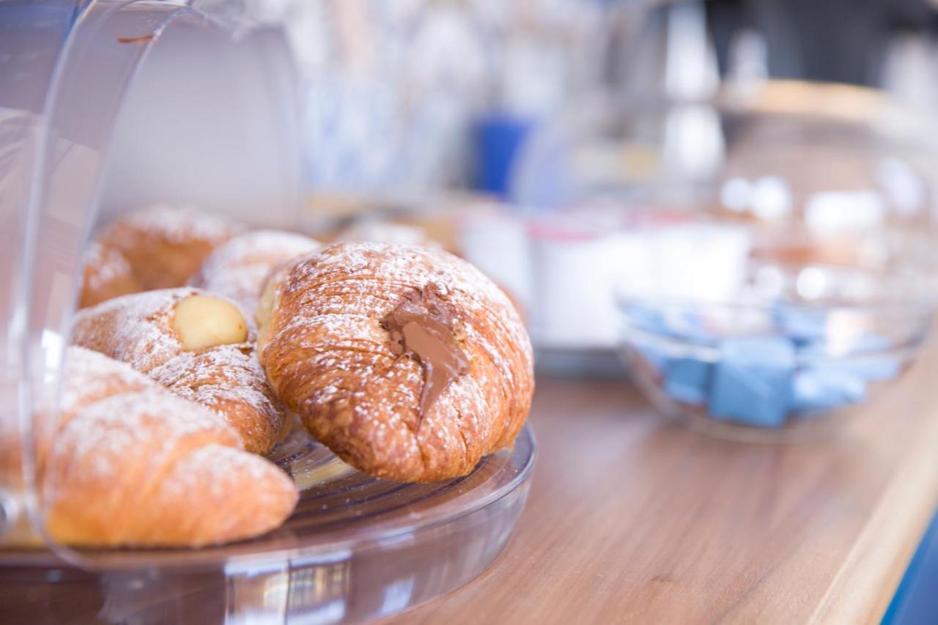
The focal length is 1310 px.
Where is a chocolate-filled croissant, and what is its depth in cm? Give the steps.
Position in the image: (397, 358)
Edge pixels: (264, 293), (525, 418)
Size in pixels = √((525 - 264)² + (418 - 293)²) = 289 px
Real size ≈ 10.5 cm
Depth = focal length × real size / size in pixels = 1310 × 10.5 / 289 = 47.6 cm
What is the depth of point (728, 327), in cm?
67.2
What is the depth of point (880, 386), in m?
0.677
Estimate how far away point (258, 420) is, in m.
0.472
